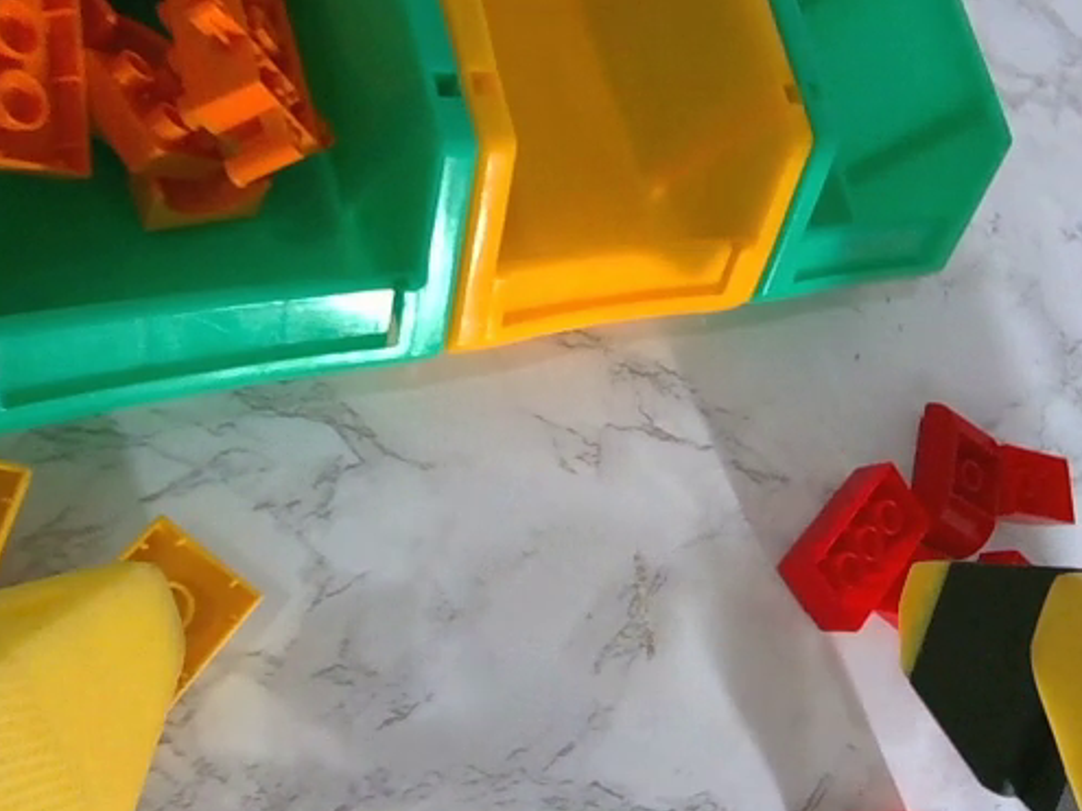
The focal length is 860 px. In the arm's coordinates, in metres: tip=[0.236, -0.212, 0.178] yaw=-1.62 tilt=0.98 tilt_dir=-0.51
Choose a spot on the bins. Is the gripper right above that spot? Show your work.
Bins: at (486, 197)
Going straight down, the gripper lands at: (264, 617)
Gap right in the image ≈ 0.025 m
Gap up in the image ≈ 0.102 m
Image right, in the arm's axes = (cos(yaw), sin(yaw)) = (cos(-1.62), sin(-1.62)) = (-0.049, -0.999)
Image up, in the arm's axes = (-sin(yaw), cos(yaw)) = (0.999, -0.049)
Move = gap right * image right + gap up * image up = 0.025 * (-0.049, -0.999) + 0.102 * (0.999, -0.049) = (0.101, -0.030) m
New position = tip + move = (0.236, -0.212) + (0.101, -0.030) = (0.337, -0.242) m
Distance to move = sqrt(0.101^2 + (-0.030)^2) = 0.105 m
Lined up (within 0.02 m)? 0.105 >= 0.02, so no
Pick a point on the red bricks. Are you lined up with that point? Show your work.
Red bricks: at (864, 543)
Going straight down, the gripper lands at: (264, 617)
Gap right in the image ≈ 0.214 m
Gap up in the image ≈ 0.033 m
Image right, in the arm's axes = (cos(yaw), sin(yaw)) = (cos(-1.62), sin(-1.62)) = (-0.049, -0.999)
Image up, in the arm's axes = (-sin(yaw), cos(yaw)) = (0.999, -0.049)
Move = gap right * image right + gap up * image up = 0.214 * (-0.049, -0.999) + 0.033 * (0.999, -0.049) = (0.022, -0.215) m
New position = tip + move = (0.236, -0.212) + (0.022, -0.215) = (0.258, -0.427) m
Distance to move = sqrt(0.022^2 + (-0.215)^2) = 0.216 m
Lined up (within 0.02 m)? 0.216 >= 0.02, so no
